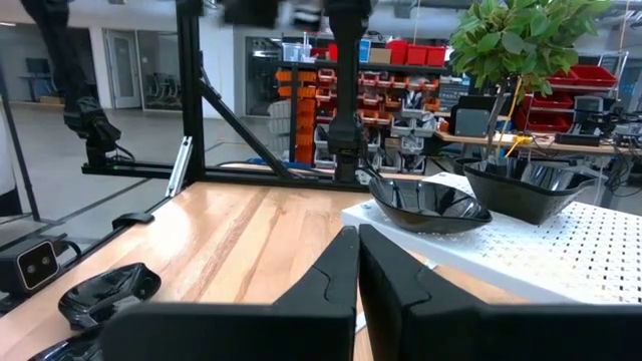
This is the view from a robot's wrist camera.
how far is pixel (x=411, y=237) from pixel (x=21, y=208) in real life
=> 10.6 ft
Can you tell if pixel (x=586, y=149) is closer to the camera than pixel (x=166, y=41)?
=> yes
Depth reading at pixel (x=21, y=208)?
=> 8.0 ft
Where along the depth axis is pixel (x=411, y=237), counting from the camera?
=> 0.8 ft
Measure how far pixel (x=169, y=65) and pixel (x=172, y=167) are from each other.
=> 14.9 ft
